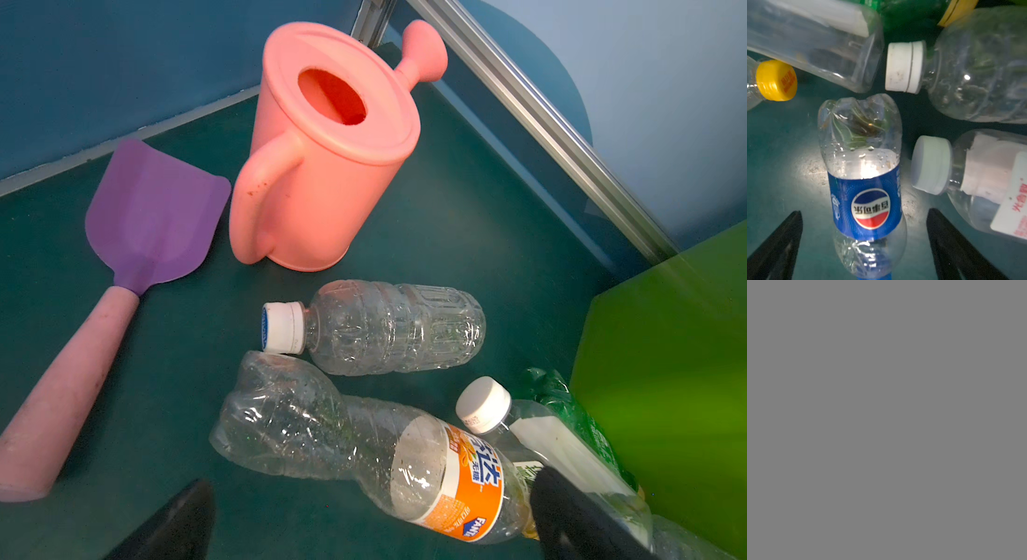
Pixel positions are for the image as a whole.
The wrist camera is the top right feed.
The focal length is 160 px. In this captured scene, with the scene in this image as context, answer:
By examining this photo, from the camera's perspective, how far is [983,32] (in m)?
0.092

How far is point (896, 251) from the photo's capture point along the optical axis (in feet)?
0.375

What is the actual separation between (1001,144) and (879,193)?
0.263 ft

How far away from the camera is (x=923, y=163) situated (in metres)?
0.114

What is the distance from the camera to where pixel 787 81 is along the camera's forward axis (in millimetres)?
102

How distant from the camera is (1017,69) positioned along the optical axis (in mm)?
89

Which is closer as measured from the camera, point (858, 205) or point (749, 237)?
point (858, 205)

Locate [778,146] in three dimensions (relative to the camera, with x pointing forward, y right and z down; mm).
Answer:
(152, -118, 7)

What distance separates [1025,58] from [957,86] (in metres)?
0.030

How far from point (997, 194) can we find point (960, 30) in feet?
0.314

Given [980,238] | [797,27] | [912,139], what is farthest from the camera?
[980,238]

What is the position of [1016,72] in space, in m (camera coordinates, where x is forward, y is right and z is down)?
(0.089, 0.064, -0.032)

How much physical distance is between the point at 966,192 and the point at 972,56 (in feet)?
0.256

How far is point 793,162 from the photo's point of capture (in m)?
0.156

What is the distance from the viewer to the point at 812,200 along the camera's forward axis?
16.5 cm

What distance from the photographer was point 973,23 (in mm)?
95

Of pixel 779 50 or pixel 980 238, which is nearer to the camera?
pixel 779 50
